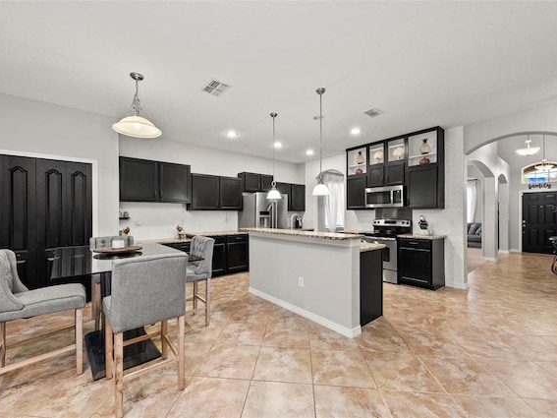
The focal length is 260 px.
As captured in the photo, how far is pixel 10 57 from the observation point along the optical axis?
2.37m

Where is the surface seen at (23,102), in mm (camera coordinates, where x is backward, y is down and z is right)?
(-3164, -1339, -3231)

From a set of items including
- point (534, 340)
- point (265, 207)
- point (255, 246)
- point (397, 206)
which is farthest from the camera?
point (265, 207)

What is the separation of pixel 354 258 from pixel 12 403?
294 centimetres

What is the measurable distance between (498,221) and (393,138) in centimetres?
569

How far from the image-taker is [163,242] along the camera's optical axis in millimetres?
4399

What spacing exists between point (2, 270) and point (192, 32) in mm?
2241

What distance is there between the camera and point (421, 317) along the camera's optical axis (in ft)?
10.6

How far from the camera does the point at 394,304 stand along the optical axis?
145 inches

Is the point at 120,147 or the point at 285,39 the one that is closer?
the point at 285,39

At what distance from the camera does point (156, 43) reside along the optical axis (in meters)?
2.19

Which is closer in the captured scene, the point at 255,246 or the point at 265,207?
the point at 255,246

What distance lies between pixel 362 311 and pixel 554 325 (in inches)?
86.6

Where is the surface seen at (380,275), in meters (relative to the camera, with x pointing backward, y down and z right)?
(-3.20, 0.82, 1.25)

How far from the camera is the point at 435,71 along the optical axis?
106 inches

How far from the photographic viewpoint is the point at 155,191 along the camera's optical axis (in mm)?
4640

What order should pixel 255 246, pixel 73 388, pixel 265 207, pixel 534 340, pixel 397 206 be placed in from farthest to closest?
pixel 265 207 > pixel 397 206 > pixel 255 246 > pixel 534 340 > pixel 73 388

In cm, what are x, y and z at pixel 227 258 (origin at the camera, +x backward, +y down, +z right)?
(-529, 102, -107)

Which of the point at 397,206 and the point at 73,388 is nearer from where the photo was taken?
the point at 73,388

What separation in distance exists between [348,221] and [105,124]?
5182 millimetres

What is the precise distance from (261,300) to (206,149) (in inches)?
140

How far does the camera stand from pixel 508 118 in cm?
398

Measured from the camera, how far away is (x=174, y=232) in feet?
17.0
